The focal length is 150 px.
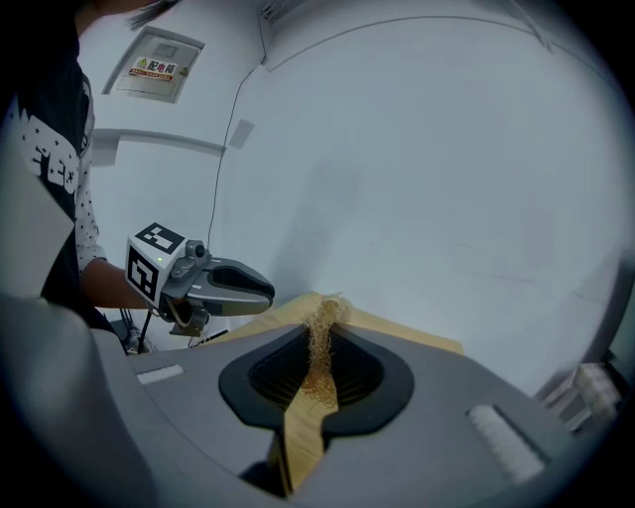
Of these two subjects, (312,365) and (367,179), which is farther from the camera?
(367,179)

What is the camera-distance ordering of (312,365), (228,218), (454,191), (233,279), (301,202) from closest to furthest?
1. (312,365)
2. (233,279)
3. (454,191)
4. (301,202)
5. (228,218)

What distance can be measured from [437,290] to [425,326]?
0.472 ft

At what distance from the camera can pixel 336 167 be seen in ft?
1.765

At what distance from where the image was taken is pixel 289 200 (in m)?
0.677

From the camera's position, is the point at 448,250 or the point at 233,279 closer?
the point at 233,279

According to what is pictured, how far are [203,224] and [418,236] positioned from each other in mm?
1144

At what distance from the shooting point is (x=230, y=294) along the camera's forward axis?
0.169m

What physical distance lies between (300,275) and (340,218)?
0.325m

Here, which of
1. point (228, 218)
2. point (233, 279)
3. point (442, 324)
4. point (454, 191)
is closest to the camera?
point (233, 279)

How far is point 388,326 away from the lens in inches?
18.51

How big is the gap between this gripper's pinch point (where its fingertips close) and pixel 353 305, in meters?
0.519

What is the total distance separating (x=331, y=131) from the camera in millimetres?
525

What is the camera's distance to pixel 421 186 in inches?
15.58

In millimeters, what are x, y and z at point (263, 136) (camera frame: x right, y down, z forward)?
(-339, -680, 745)

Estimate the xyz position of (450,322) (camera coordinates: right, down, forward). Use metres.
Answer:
(0.438, 0.247, 0.377)

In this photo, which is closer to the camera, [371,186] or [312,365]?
[312,365]

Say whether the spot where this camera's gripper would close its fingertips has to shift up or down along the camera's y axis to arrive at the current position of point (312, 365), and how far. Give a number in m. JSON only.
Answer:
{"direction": "down", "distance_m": 0.035}

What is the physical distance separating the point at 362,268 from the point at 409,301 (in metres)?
0.202

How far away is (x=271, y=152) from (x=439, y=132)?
77.2 centimetres

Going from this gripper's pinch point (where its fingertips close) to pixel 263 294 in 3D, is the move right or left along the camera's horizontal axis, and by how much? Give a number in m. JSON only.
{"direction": "left", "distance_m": 0.070}

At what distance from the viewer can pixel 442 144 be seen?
0.334 meters

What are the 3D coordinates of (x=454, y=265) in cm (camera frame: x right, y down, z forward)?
(41.3, 4.9, 36.7)

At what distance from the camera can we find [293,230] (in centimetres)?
68.6

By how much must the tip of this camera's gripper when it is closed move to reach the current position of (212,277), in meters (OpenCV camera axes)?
(-0.145, -0.013, 0.078)

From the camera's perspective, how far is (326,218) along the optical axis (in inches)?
23.10

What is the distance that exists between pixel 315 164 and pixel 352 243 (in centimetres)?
37.1
